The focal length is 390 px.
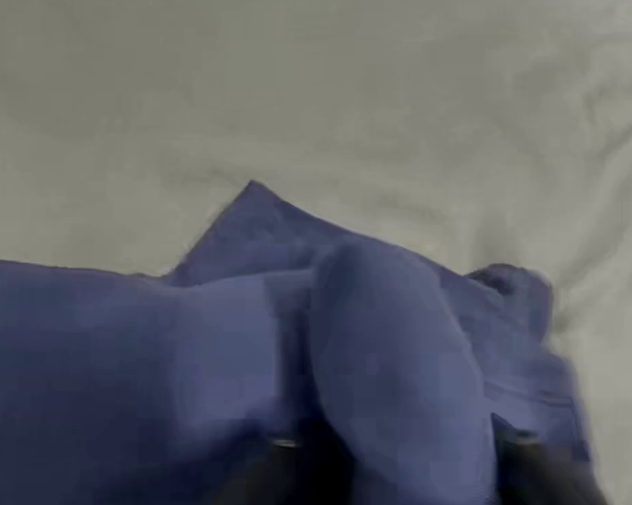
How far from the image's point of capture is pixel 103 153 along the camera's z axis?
0.141 m

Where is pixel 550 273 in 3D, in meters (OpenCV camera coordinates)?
(0.122, 0.012, 0.176)

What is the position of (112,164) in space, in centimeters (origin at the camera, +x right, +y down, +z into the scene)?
(-8.2, -3.4, 14.1)

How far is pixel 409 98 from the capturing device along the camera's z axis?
185 millimetres

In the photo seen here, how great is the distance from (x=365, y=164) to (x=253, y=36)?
0.291 feet

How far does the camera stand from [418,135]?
0.588ft

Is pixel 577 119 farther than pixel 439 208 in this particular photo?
Yes

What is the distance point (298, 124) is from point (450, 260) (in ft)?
0.298

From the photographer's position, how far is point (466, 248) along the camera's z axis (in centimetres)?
16.7

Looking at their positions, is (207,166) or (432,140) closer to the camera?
(207,166)

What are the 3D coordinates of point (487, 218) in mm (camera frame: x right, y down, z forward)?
(83, -17, 175)

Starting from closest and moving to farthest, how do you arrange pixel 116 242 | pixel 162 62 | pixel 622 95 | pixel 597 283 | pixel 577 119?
1. pixel 116 242
2. pixel 162 62
3. pixel 597 283
4. pixel 577 119
5. pixel 622 95

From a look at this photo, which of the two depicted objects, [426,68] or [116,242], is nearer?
[116,242]

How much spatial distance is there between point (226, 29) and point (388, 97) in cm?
9.0

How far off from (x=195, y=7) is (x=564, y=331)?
258 mm

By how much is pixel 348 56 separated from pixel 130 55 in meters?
0.109

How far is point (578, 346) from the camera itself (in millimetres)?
168

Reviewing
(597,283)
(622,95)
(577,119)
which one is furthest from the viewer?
(622,95)

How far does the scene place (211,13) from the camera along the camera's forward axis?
0.570 feet

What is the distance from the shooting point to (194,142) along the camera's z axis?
0.152 meters

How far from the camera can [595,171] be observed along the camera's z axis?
0.212m

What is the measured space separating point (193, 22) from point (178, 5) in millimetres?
17

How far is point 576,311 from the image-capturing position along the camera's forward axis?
0.570 feet
